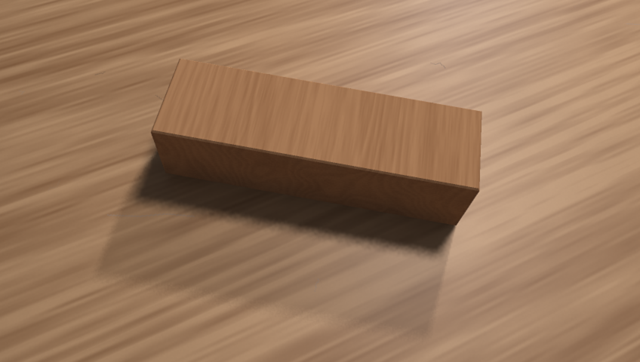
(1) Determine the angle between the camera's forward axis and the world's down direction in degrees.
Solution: 29°
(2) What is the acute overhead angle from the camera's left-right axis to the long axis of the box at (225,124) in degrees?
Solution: 10°
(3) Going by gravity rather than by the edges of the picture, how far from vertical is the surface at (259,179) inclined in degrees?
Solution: 0°
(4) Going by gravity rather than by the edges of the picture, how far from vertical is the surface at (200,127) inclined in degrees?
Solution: 90°
